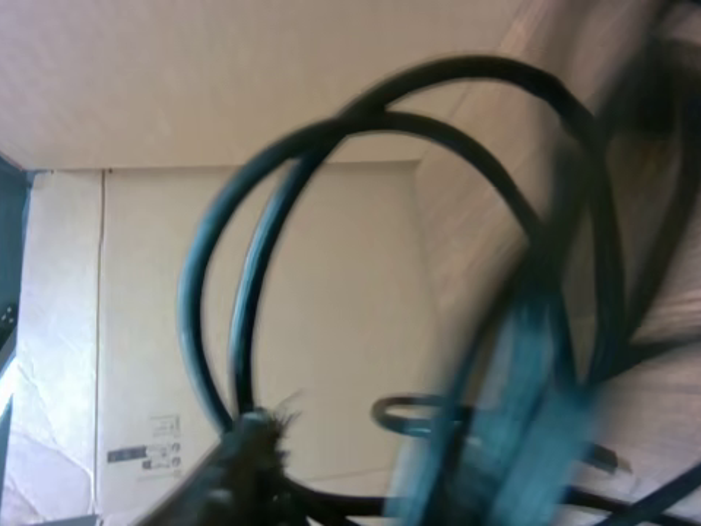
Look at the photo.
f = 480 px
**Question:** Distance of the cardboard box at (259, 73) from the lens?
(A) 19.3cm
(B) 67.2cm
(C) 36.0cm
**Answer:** B

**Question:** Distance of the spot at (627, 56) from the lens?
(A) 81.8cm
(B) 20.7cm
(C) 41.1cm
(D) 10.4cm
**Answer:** C

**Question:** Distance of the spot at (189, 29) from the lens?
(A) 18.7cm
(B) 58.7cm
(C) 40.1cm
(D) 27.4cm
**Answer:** B

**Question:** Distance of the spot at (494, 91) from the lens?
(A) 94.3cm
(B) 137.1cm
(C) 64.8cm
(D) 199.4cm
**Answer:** C

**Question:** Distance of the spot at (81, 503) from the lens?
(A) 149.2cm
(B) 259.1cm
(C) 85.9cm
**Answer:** C

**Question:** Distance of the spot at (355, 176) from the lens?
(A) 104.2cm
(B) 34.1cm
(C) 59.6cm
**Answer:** A

